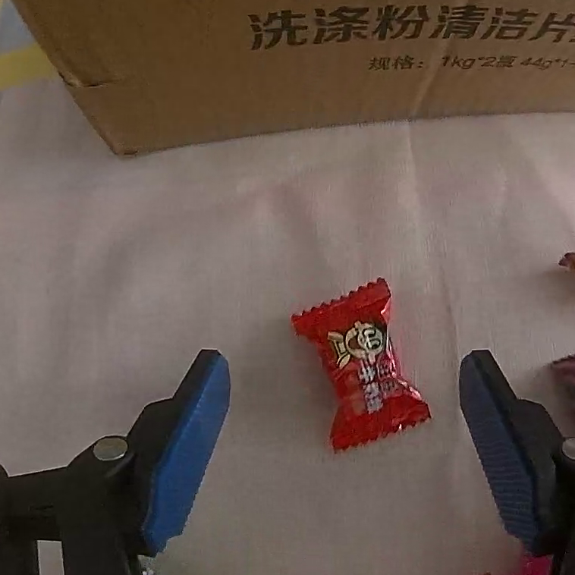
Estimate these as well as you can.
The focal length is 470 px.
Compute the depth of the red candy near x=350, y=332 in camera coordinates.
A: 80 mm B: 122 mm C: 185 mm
B

